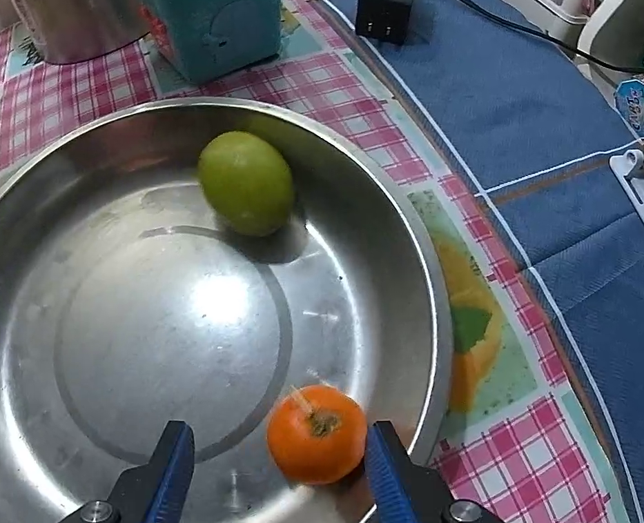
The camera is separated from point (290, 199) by seven inches.
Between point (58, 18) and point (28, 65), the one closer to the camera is point (58, 18).
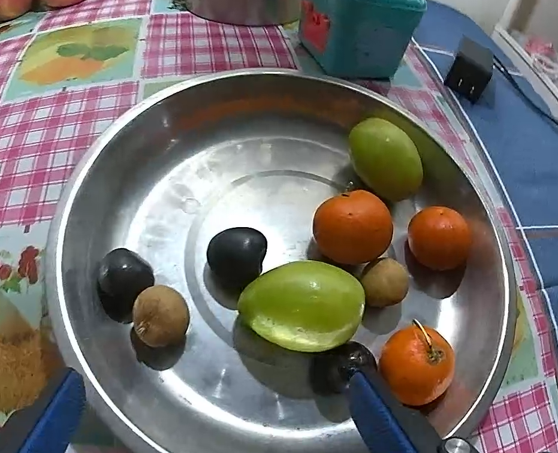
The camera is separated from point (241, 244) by six inches.
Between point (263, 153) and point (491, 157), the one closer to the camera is point (263, 153).
